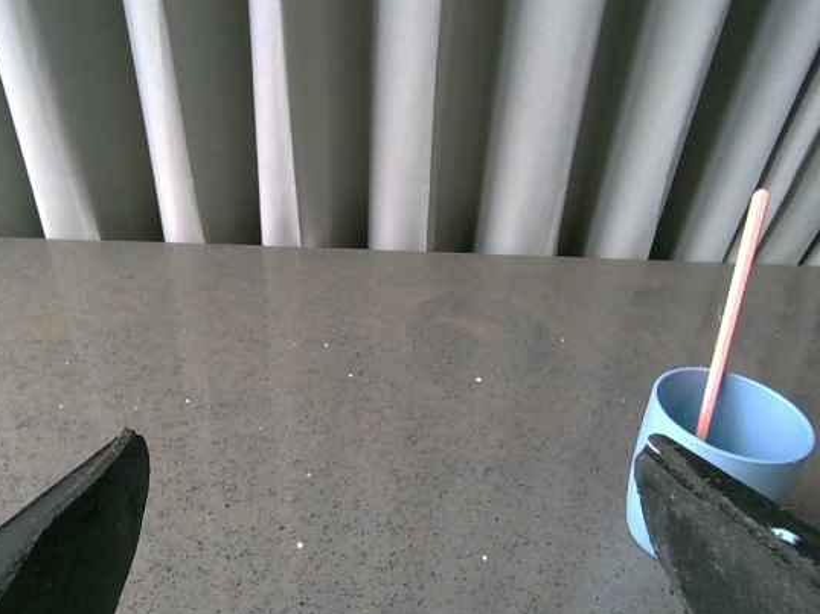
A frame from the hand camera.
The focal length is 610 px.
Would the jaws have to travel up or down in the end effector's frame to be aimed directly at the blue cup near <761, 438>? Down.
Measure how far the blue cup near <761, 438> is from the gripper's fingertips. About 13.6 inches.
